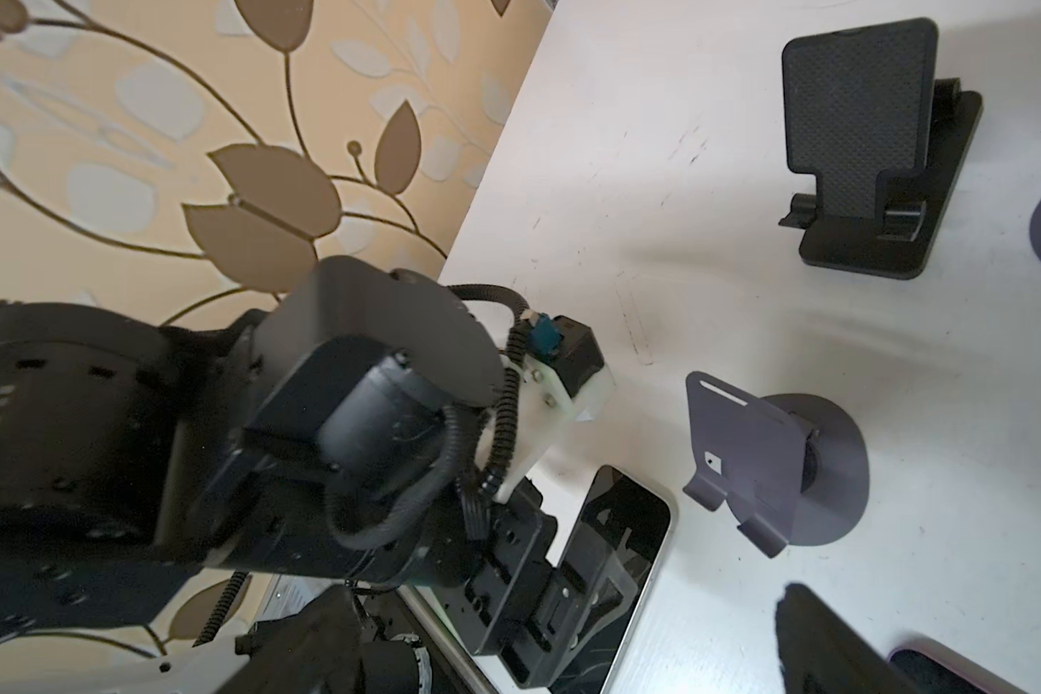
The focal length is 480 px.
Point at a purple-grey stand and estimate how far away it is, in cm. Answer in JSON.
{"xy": [782, 447], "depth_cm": 20.6}
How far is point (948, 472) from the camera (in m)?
0.24
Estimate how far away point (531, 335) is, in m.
0.25
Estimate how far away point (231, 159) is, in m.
0.51
